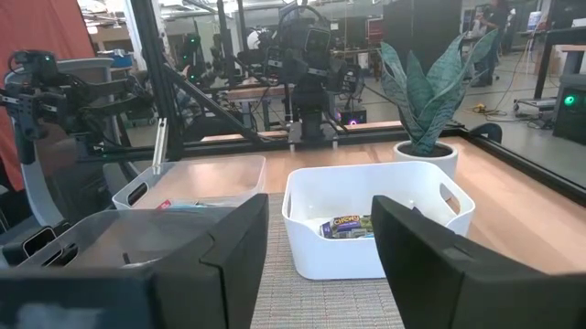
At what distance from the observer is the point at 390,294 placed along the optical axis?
11.85 inches

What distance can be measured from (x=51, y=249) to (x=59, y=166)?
797mm

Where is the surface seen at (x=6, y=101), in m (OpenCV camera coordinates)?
(-0.618, -0.134, 0.631)

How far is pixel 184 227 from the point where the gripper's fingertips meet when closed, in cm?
27.8

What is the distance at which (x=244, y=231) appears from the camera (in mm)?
77

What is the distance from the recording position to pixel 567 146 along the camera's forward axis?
9.737 ft

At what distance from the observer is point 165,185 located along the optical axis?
2.021 feet

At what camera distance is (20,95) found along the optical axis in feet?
2.064

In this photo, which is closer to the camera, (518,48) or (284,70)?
(284,70)

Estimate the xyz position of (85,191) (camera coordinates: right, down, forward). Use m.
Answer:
(-0.718, 0.096, 1.012)

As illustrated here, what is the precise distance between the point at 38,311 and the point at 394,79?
489mm

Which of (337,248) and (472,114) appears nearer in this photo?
(337,248)

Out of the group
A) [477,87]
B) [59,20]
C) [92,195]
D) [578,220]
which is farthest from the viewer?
[477,87]

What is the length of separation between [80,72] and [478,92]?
590.6cm

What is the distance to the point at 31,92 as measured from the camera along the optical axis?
0.649 m

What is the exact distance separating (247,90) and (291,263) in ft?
6.275

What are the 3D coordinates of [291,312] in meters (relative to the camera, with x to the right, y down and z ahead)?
(-0.001, 0.147, 0.291)

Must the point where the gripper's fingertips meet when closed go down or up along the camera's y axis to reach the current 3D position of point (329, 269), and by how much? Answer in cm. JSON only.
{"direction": "down", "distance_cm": 9.6}

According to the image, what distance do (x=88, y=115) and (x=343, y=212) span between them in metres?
0.698

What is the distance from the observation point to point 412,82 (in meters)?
0.441

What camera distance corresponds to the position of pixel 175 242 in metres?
0.353

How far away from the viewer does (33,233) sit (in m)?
0.367

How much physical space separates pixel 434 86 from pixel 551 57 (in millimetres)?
5030

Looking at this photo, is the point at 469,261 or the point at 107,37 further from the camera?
the point at 107,37

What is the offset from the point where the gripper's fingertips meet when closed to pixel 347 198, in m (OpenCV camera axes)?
(0.069, 0.032, 0.323)

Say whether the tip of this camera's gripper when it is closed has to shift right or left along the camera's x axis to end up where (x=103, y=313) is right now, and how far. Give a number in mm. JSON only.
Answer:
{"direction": "left", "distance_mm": 33}

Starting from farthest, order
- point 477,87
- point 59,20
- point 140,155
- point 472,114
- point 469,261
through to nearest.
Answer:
1. point 477,87
2. point 472,114
3. point 59,20
4. point 140,155
5. point 469,261
